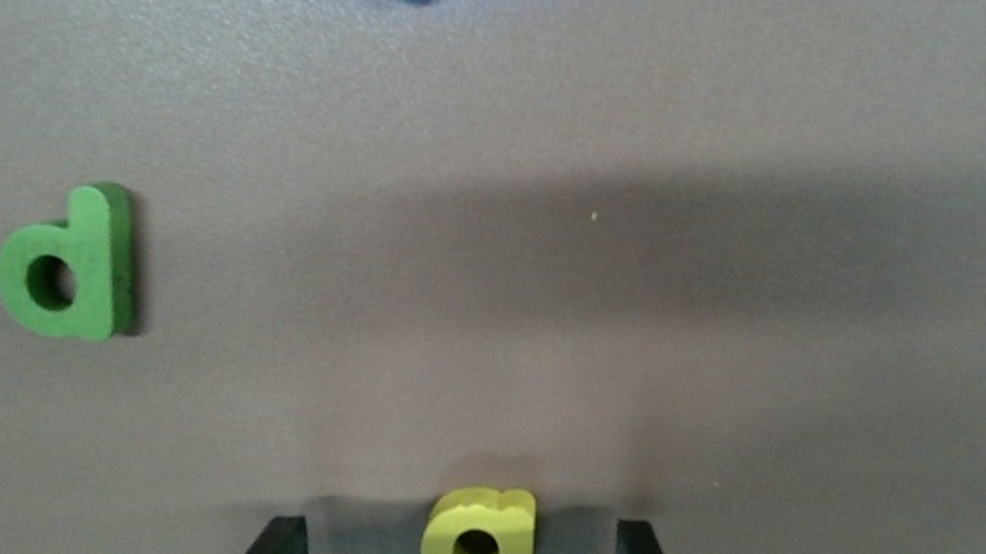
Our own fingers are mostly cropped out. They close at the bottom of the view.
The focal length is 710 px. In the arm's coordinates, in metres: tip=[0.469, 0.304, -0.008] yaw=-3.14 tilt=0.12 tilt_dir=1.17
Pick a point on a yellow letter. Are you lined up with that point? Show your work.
Yellow letter: at (480, 544)
Spot straight below the gripper: (466, 551)
Error right in the picture: about 0.003 m
Error up in the picture: about 0.003 m
Picture right, in the arm's axes = (cos(yaw), sin(yaw)) = (cos(-3.14), sin(-3.14)) = (-1.000, -0.002)
Picture up, in the arm's axes = (-sin(yaw), cos(yaw)) = (0.002, -1.000)
Move = error right * picture right + error up * picture up = 0.003 * (-1.000, -0.002) + 0.003 * (0.002, -1.000) = (-0.003, -0.003) m
Target = tip + move = (0.469, 0.304) + (-0.003, -0.003) = (0.466, 0.301) m
Distance to move = sqrt((-0.003)^2 + (-0.003)^2) = 0.004 m
Lined up (within 0.02 m)? 0.004 < 0.02, so yes
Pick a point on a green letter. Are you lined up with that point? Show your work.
Green letter: at (66, 260)
Spot straight below the gripper: (466, 551)
Error right in the picture: about -0.079 m
Error up in the picture: about 0.071 m
Picture right, in the arm's axes = (cos(yaw), sin(yaw)) = (cos(-3.14), sin(-3.14)) = (-1.000, -0.002)
Picture up, in the arm's axes = (-sin(yaw), cos(yaw)) = (0.002, -1.000)
Move = error right * picture right + error up * picture up = -0.079 * (-1.000, -0.002) + 0.071 * (0.002, -1.000) = (0.079, -0.071) m
Target = tip + move = (0.469, 0.304) + (0.079, -0.071) = (0.548, 0.233) m
Distance to move = sqrt(0.079^2 + (-0.071)^2) = 0.106 m
Lined up (within 0.02 m)? 0.106 >= 0.02, so no
